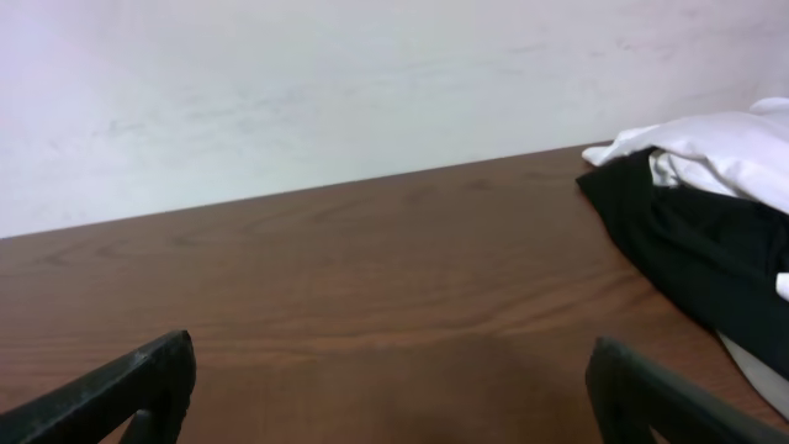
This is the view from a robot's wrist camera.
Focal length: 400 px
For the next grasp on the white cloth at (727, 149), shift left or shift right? right
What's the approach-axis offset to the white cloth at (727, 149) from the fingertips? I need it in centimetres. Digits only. 26.4
